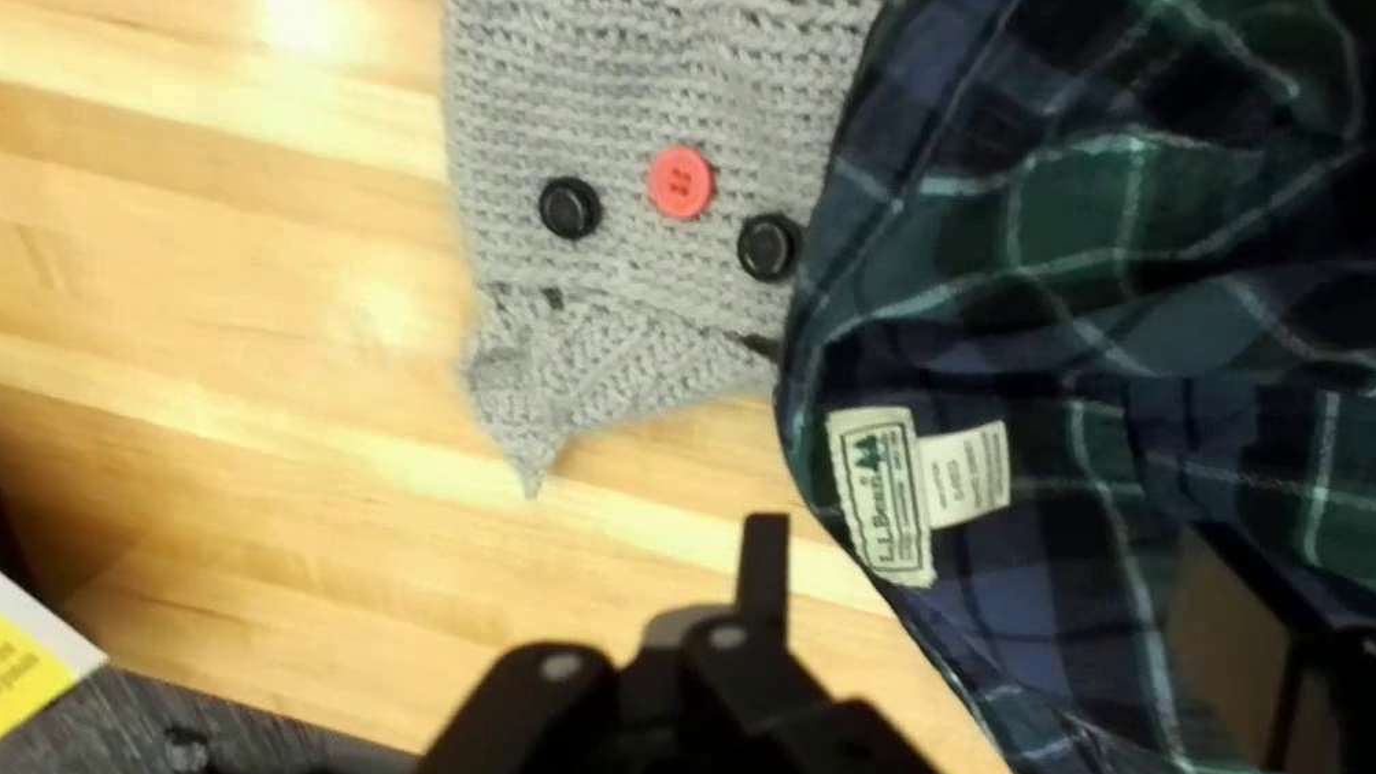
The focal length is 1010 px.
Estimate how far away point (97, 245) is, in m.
0.350
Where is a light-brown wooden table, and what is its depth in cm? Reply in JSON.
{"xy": [277, 456], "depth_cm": 39.3}
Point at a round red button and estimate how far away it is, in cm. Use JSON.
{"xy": [683, 181], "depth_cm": 27.6}
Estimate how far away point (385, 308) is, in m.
0.340
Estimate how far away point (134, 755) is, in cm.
261.9
